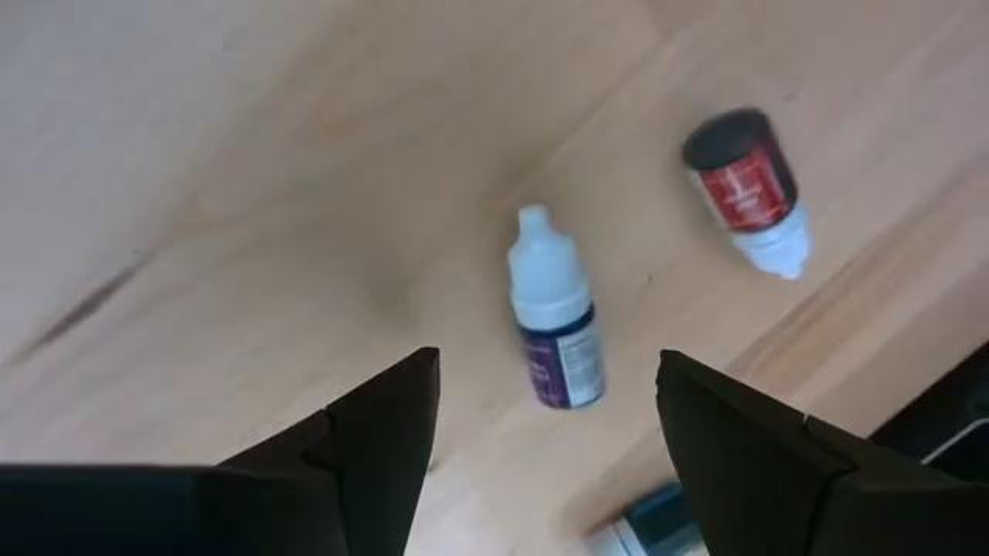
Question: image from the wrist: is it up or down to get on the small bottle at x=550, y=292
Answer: up

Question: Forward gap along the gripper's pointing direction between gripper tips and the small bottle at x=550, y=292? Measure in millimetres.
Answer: 7

